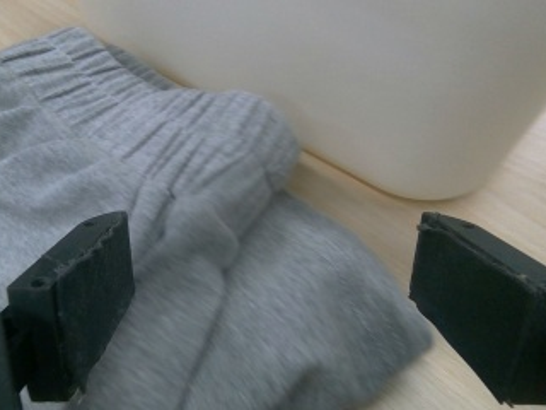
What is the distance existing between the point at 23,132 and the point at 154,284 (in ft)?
0.26

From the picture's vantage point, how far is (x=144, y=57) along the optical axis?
0.21 metres

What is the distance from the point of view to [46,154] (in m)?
0.11

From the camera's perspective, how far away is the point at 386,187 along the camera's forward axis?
0.16 metres

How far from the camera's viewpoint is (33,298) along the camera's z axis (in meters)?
0.06

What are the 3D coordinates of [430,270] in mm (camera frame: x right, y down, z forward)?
(33, 14, 82)

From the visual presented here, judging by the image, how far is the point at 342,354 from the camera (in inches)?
4.13

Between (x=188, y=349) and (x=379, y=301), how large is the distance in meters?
0.06

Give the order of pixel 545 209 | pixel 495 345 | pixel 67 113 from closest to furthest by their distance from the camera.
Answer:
1. pixel 495 345
2. pixel 67 113
3. pixel 545 209

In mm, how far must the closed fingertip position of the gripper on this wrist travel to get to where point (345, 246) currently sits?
30

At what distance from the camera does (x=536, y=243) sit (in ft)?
0.49

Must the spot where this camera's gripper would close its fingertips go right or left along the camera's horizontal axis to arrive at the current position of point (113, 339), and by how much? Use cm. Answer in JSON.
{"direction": "left", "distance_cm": 3.4}

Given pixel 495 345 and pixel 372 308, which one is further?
pixel 372 308

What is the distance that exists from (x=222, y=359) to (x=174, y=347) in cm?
1.1

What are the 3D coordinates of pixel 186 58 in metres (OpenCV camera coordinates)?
(-0.044, -0.074, 0.184)

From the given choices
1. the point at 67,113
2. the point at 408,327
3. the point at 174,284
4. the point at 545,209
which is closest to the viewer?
the point at 174,284

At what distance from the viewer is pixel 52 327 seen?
0.06 meters

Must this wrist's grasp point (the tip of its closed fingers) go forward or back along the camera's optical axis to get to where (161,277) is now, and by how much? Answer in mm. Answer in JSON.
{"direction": "back", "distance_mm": 24}

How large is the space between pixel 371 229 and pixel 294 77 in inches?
2.62

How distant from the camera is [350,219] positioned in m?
0.15

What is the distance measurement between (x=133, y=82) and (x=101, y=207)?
0.258 feet

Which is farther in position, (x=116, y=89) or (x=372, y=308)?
(x=116, y=89)

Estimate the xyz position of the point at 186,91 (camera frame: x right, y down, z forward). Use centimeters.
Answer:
(-3.2, -4.2, 13.4)

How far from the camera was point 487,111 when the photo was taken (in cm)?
11.5

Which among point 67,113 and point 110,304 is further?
point 67,113

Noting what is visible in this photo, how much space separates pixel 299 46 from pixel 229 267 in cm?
8.2

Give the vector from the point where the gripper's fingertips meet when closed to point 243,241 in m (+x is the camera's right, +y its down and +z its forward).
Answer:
(-0.007, 0.005, 0.003)
